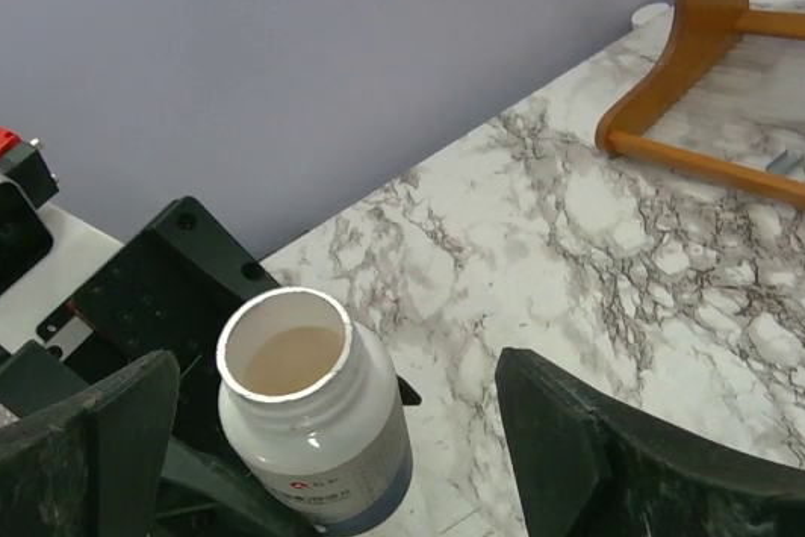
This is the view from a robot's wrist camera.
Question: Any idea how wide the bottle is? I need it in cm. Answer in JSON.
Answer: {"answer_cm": 4.8}

